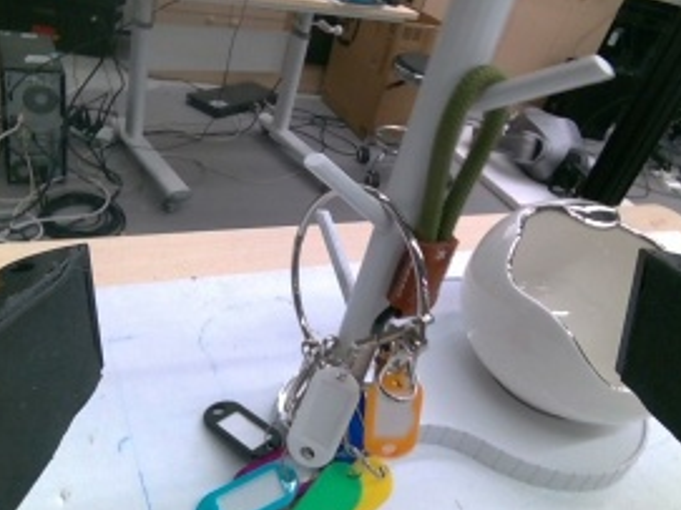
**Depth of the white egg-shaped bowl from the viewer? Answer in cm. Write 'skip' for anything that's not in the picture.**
About 28.3 cm.

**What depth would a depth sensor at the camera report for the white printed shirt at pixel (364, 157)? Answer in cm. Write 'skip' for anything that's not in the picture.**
skip

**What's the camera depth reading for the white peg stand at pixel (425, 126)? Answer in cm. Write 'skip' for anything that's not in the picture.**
About 19.4 cm.

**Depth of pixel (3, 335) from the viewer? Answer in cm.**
About 6.3 cm.

